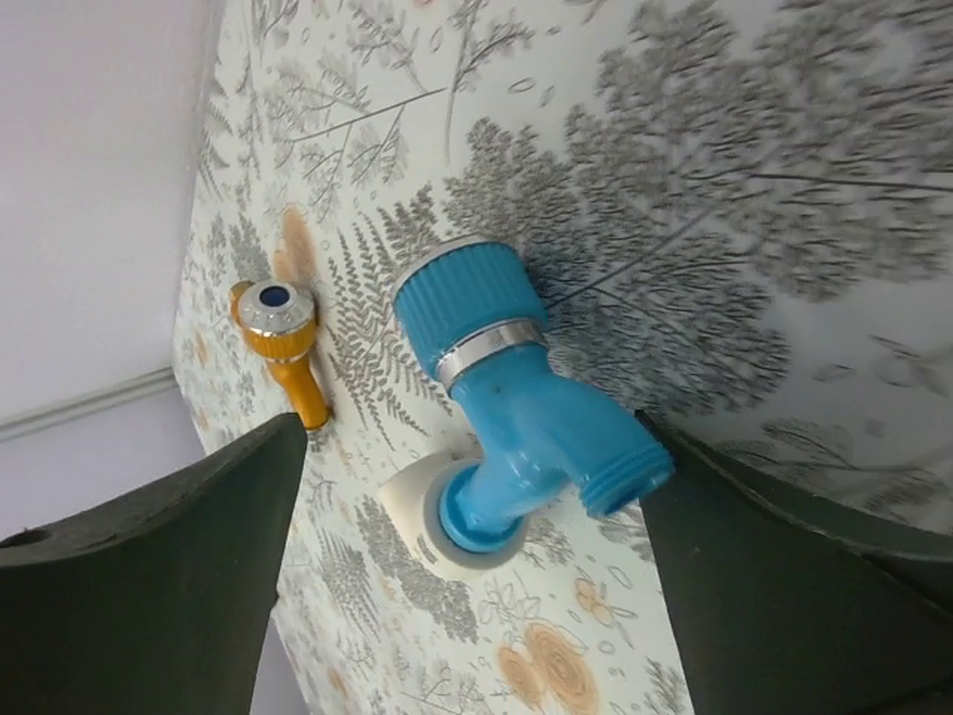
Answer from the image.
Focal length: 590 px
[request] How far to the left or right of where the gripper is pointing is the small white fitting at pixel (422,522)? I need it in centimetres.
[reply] 1.4 left
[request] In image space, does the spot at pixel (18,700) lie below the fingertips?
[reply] Yes
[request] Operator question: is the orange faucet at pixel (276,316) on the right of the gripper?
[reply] No
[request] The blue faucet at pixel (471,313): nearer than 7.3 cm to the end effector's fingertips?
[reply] Yes
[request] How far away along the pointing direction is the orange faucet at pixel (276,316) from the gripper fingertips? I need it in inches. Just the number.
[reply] 4.8
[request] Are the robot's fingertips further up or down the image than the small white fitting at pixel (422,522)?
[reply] Up
